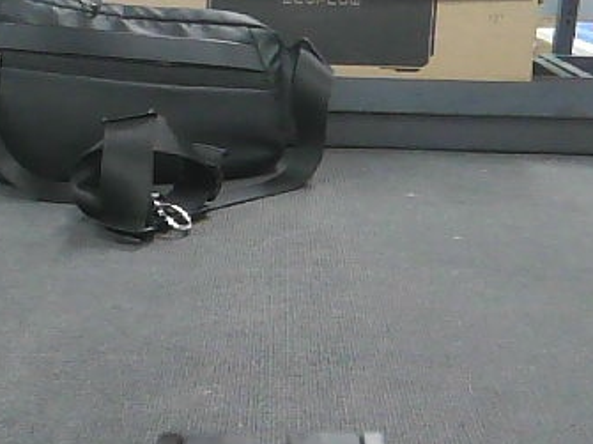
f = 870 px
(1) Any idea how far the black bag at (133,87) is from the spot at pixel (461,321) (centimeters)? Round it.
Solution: The distance from the black bag at (133,87) to the spot at pixel (461,321) is 37 centimeters.
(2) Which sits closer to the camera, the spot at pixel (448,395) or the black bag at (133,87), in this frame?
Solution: Of the spot at pixel (448,395) and the black bag at (133,87), the camera is closer to the spot at pixel (448,395).
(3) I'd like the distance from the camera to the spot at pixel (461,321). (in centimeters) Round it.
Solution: The z-distance from the camera to the spot at pixel (461,321) is 53 centimeters.
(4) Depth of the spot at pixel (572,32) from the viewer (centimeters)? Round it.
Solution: From the look of it, the spot at pixel (572,32) is 182 centimeters from the camera.
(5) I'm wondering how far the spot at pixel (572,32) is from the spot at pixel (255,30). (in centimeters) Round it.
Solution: The distance of the spot at pixel (255,30) from the spot at pixel (572,32) is about 120 centimeters.
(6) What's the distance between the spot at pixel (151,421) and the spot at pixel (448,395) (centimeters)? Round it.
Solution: Between the spot at pixel (151,421) and the spot at pixel (448,395), the distance is 15 centimeters.
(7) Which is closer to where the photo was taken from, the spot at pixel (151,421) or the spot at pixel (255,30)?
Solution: From the camera's viewpoint, the closer of the spot at pixel (151,421) and the spot at pixel (255,30) is the spot at pixel (151,421).
